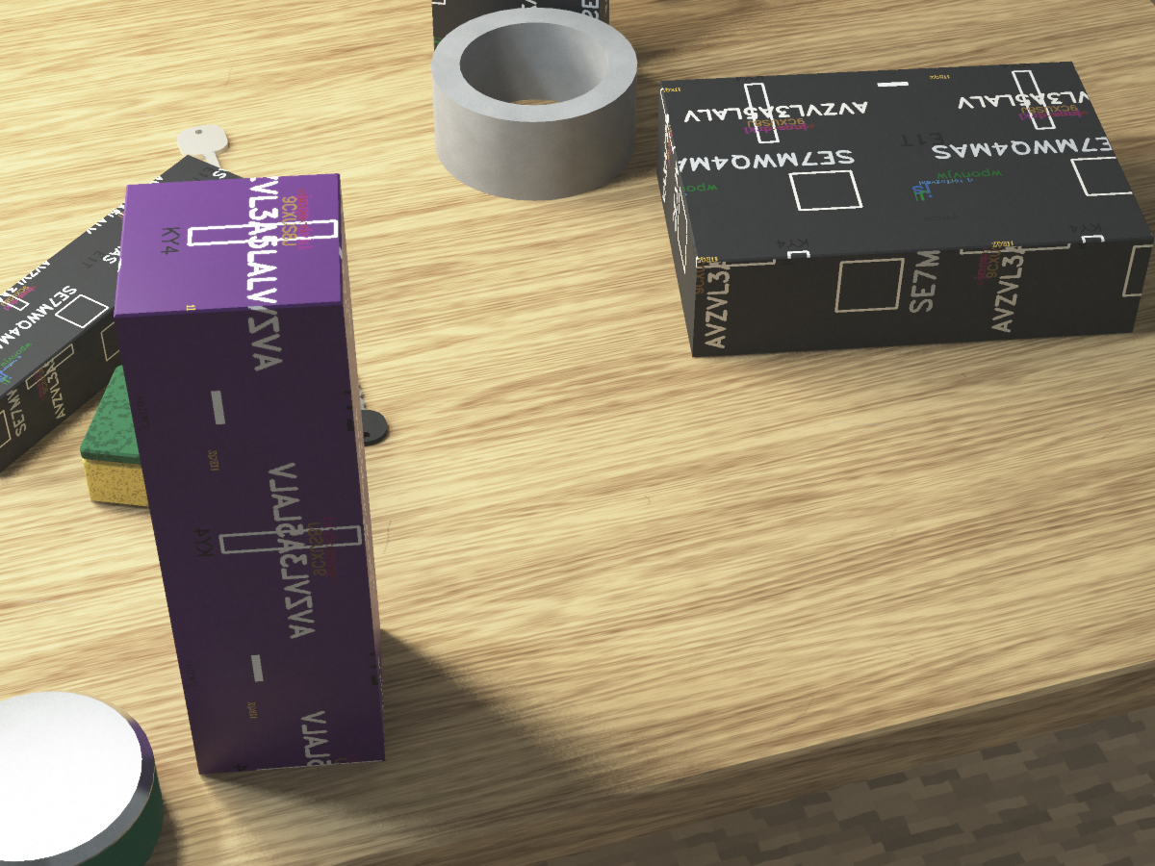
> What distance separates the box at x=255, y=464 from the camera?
0.71 m.
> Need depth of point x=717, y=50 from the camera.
1.19 m.
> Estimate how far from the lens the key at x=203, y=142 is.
1.12 m.
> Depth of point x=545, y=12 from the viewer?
1.13 m.
